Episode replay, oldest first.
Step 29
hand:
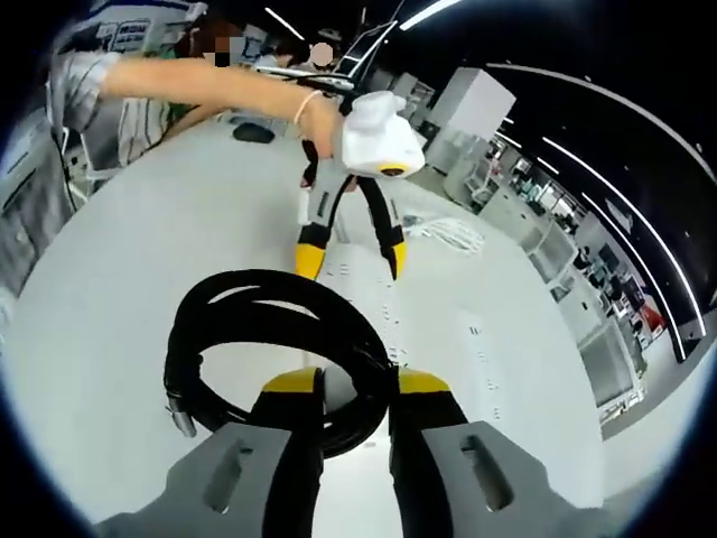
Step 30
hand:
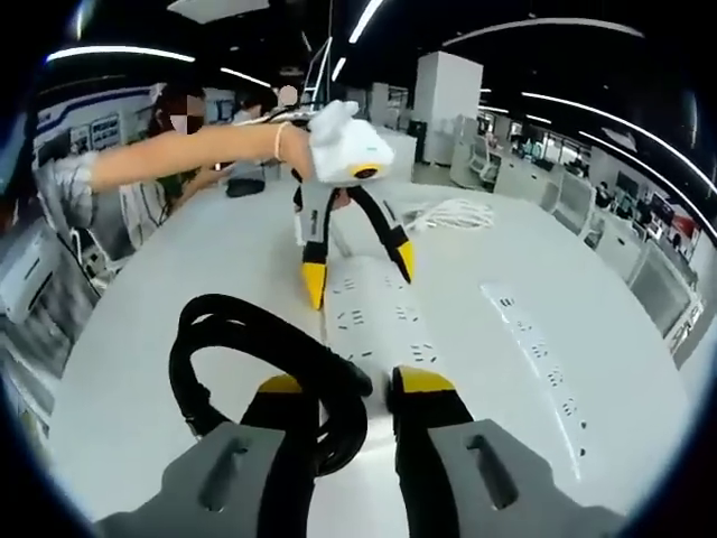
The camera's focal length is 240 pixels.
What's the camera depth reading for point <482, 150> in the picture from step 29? The depth of point <482, 150> in the picture from step 29 is 307 centimetres.
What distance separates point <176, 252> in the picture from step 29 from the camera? From the lens, point <176, 252> in the picture from step 29 is about 20 centimetres away.
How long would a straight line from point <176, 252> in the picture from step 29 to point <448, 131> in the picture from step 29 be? Going straight from point <176, 252> in the picture from step 29 to point <448, 131> in the picture from step 29 covers 462 centimetres.
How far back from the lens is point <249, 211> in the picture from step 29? The camera sees point <249, 211> in the picture from step 29 at a depth of 29 centimetres.
